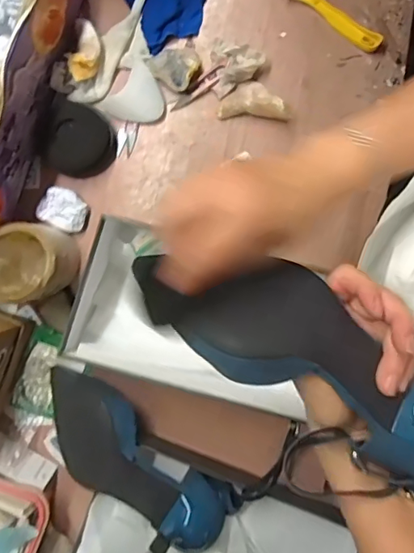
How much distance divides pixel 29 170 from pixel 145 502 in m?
0.41

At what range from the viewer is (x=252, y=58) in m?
0.58

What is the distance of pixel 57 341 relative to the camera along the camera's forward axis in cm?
66.1

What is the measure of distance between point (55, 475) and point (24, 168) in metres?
0.36

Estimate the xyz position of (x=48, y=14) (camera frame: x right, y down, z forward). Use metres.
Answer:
(-0.191, -0.318, 0.542)

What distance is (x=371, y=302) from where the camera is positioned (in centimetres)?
33.9

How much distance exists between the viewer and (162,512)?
0.62 metres

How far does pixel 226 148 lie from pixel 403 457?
406 millimetres

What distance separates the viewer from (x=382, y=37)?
0.56 m

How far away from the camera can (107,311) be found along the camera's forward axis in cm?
63.4

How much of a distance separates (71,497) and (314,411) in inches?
16.96

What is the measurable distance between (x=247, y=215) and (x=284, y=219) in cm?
2.6

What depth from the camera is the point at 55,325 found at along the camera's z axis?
66.3 centimetres

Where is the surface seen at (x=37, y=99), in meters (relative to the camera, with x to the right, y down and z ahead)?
(-0.214, -0.231, 0.606)

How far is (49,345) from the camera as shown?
25.85 inches

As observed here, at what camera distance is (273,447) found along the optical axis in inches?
26.24

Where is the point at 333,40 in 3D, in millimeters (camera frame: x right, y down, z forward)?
(174, -323, 585)

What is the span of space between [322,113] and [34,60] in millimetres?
365
